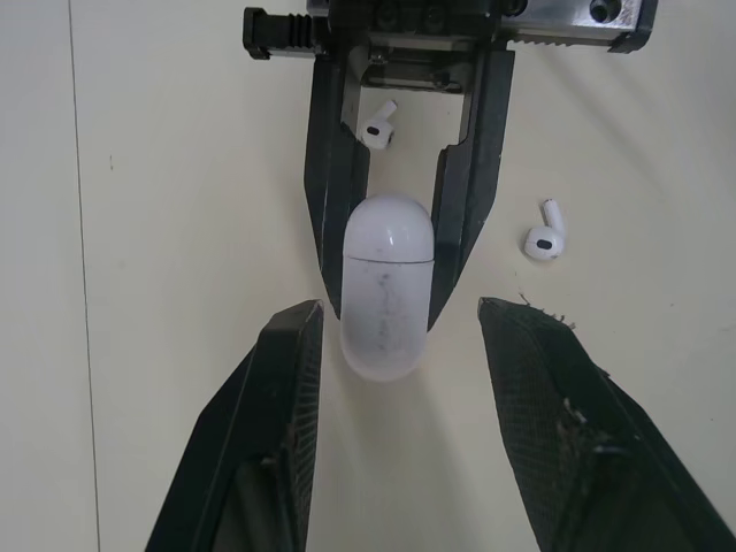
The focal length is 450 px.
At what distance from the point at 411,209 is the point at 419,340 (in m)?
0.031

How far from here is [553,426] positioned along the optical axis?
0.215 feet

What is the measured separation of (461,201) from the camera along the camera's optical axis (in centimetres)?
11.1

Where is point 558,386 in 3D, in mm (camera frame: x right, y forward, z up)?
(27, 65, -16)

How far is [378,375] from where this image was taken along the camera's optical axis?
0.104 meters

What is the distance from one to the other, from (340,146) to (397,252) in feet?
0.144

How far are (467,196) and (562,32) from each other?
0.045 meters

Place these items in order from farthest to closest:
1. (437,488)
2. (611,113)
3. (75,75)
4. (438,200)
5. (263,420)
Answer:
(75,75)
(611,113)
(437,488)
(438,200)
(263,420)

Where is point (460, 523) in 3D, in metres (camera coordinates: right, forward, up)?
(0.035, 0.174, -0.096)

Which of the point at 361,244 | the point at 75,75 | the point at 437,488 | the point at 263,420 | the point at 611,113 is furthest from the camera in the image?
the point at 75,75

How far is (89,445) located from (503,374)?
22.6 centimetres

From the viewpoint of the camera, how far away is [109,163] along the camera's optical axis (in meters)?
0.286

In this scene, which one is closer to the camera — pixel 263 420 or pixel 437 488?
pixel 263 420

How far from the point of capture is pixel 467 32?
0.348 ft

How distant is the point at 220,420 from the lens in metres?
0.064

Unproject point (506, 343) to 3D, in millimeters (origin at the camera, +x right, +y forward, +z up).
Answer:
(25, 83, -12)

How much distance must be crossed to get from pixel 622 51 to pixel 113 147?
29.1cm

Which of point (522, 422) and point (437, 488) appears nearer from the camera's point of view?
point (522, 422)

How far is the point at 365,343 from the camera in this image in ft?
0.328

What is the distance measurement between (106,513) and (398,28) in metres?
0.239

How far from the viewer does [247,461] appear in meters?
0.058

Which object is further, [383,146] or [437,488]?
[383,146]

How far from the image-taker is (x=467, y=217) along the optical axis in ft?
0.365
